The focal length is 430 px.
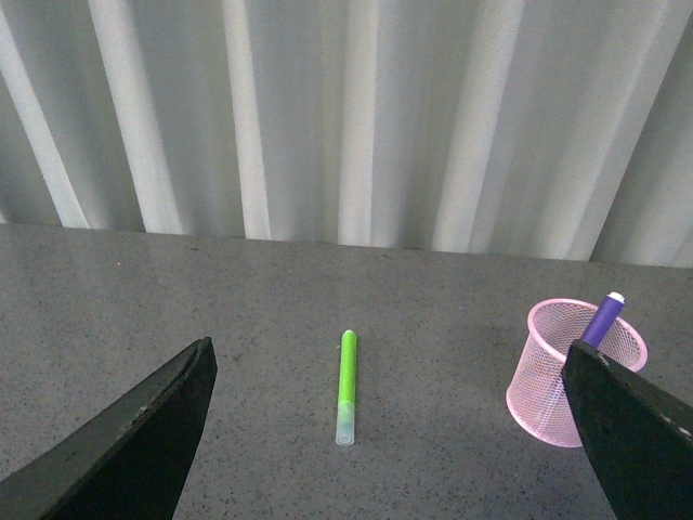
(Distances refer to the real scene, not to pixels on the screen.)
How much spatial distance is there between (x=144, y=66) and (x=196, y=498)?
496 mm

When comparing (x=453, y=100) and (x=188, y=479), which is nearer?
(x=188, y=479)

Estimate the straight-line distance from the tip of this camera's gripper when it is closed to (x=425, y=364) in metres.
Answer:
0.370

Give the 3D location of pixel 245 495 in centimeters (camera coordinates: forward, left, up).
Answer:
(32.8, 7.7, -17.5)

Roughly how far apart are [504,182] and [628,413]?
0.580 meters

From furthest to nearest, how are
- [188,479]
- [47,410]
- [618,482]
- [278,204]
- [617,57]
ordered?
[278,204], [617,57], [47,410], [188,479], [618,482]

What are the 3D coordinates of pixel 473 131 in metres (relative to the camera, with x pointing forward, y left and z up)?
(0.557, -0.165, 0.174)

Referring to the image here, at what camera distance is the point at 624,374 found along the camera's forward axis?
3.34 inches

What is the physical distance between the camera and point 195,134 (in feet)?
2.043

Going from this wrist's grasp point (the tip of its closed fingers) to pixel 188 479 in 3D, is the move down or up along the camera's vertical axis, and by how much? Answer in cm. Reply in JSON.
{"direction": "down", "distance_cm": 14.6}

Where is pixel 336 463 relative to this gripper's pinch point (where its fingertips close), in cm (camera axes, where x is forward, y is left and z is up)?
(25.2, 1.7, -14.0)

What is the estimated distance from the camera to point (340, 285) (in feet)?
1.878

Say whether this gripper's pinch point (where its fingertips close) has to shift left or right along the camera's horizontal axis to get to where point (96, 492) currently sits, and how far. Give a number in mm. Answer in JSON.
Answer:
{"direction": "left", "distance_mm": 44}

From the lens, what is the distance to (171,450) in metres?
0.080

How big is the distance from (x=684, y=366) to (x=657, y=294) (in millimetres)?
151

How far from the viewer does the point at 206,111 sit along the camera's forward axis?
1.984ft

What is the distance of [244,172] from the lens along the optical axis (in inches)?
24.08

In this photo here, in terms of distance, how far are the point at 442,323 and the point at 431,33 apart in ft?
1.160

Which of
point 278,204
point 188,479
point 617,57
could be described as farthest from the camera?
point 278,204

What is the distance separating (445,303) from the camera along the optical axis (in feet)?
1.793

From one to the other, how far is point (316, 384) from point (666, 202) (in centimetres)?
55.9

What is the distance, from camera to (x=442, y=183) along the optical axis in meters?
0.630

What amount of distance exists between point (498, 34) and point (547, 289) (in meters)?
0.327

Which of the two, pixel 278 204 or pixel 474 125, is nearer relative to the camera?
pixel 474 125

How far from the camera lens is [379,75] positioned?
0.518 metres

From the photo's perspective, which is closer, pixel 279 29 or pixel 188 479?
pixel 188 479

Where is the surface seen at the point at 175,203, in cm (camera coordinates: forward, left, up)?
(64.6, 25.5, 9.4)
